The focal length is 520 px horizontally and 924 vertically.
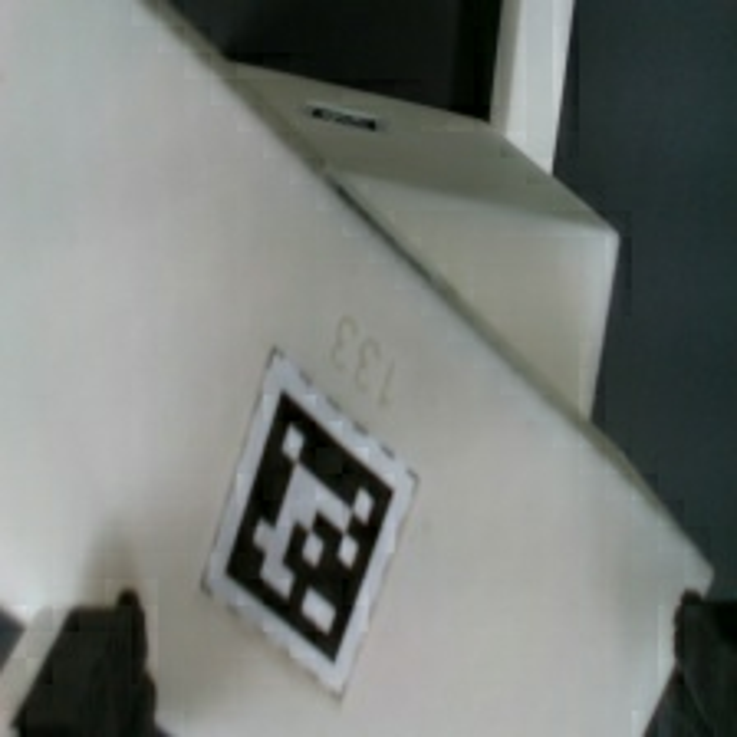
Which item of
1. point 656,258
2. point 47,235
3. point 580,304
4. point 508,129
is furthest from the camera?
point 656,258

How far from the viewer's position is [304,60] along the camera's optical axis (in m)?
0.23

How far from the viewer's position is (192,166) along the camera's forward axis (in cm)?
7.3

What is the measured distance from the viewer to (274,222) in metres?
0.07

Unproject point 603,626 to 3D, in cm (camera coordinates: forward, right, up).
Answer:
(8.7, 3.8, -2.5)

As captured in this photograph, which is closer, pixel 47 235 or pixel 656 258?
pixel 47 235

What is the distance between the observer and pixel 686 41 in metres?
0.23

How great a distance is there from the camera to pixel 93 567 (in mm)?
82

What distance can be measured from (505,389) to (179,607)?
0.182ft

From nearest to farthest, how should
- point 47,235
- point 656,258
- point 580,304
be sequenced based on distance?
point 47,235
point 580,304
point 656,258

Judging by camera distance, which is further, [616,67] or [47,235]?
[616,67]

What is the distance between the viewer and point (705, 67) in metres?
0.23

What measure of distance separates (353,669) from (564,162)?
0.20 meters

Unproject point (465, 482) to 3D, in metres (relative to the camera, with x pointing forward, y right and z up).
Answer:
(0.082, 0.015, -0.011)

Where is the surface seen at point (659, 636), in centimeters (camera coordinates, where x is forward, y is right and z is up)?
(8.8, 4.8, -2.6)

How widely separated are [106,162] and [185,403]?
0.02 metres

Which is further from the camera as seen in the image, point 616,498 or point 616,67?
point 616,67

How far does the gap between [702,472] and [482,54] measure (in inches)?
6.64

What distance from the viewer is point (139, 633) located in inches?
3.19

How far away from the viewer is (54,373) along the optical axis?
0.253ft

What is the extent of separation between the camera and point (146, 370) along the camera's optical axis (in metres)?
0.08

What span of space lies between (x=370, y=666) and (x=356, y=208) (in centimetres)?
4.3

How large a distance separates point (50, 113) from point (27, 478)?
0.103ft
